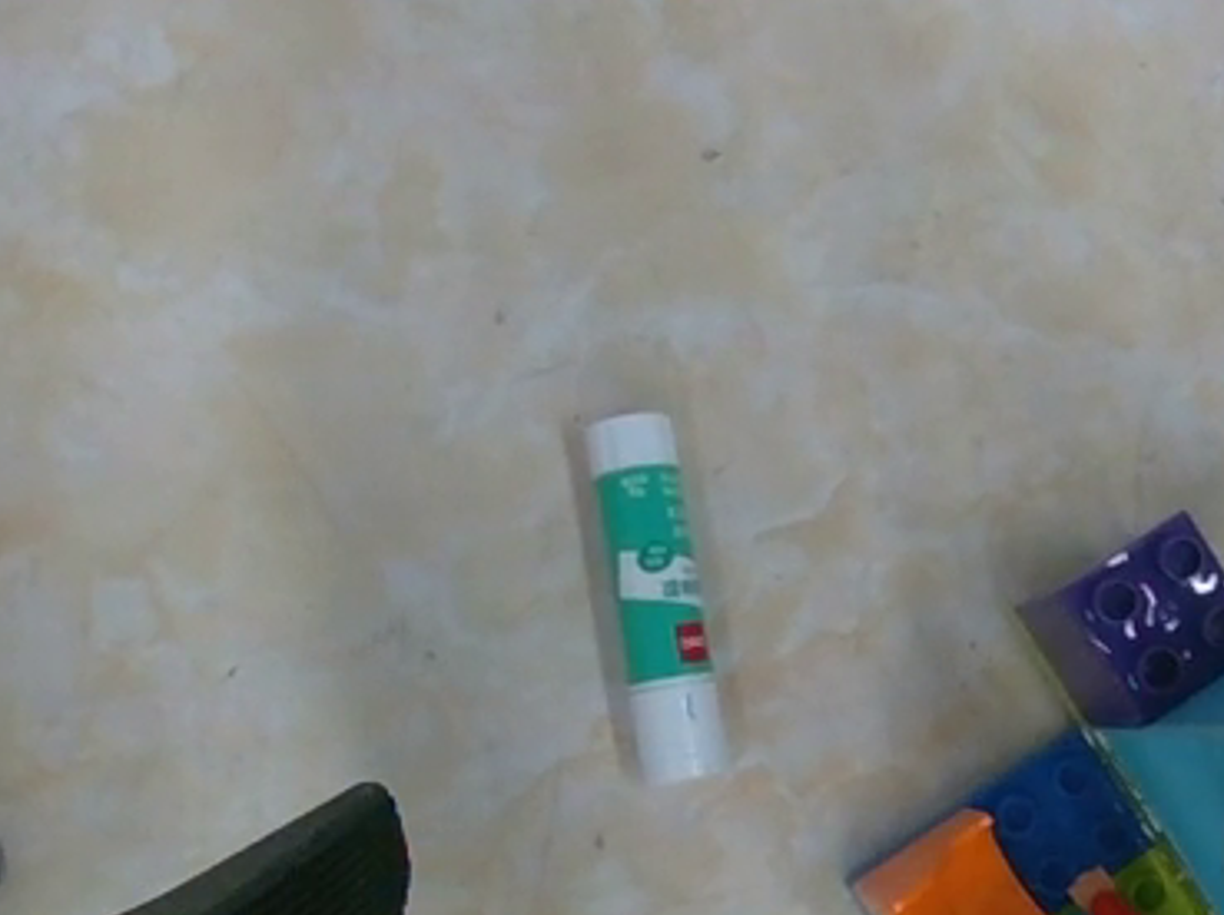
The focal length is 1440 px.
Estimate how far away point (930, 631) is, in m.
0.34
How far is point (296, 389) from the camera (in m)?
0.33
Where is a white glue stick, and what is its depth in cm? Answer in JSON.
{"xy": [635, 442], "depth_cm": 31.8}
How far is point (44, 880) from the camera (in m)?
0.32
